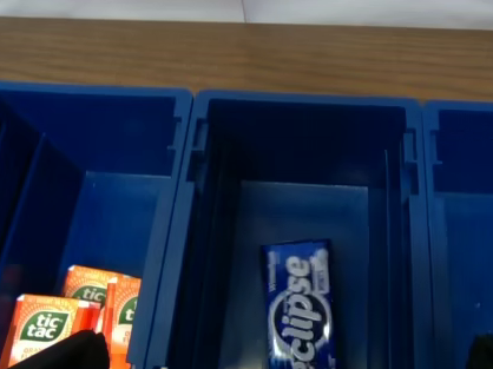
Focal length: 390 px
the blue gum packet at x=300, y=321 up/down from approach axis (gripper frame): Down: 6 centimetres.
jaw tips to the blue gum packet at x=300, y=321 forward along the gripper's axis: 7 centimetres.
